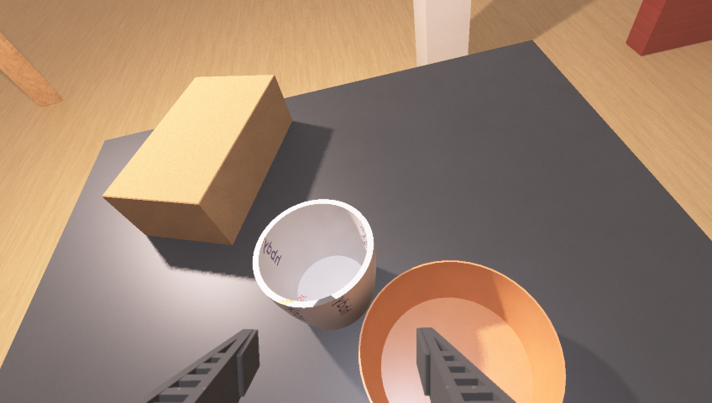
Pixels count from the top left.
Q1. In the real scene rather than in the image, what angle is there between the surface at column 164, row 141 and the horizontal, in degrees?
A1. 0

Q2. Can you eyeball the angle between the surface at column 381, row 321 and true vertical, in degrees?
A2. 12

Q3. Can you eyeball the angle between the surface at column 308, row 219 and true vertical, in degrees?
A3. 4

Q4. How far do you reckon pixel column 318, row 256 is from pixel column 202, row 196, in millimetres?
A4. 109

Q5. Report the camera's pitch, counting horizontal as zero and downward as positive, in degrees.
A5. 50

